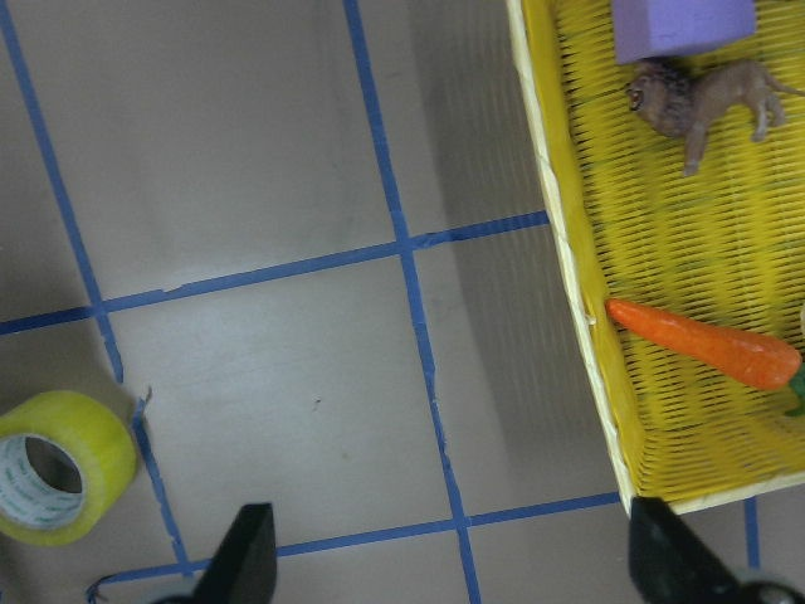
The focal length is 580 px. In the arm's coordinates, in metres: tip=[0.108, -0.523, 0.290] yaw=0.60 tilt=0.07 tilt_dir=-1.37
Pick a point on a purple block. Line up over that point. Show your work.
Purple block: at (652, 28)
Where the gripper would land: (434, 315)
Error right in the picture ≈ 0.126 m
Error up in the picture ≈ 0.181 m
Picture right, in the arm's axes = (cos(yaw), sin(yaw)) = (cos(0.60), sin(0.60)) = (0.825, 0.565)
Picture up, in the arm's axes = (-sin(yaw), cos(yaw)) = (-0.565, 0.825)
Move = error right × picture right + error up × picture up = 0.126 × (0.825, 0.565) + 0.181 × (-0.565, 0.825) = (0.002, 0.221) m
Goal = tip + move = (0.108, -0.523) + (0.002, 0.221) = (0.110, -0.302) m
Distance to move = √(0.002² + 0.221²) = 0.221 m
Lined up before the move (within 0.02 m)? 0.221 ≥ 0.02, so no
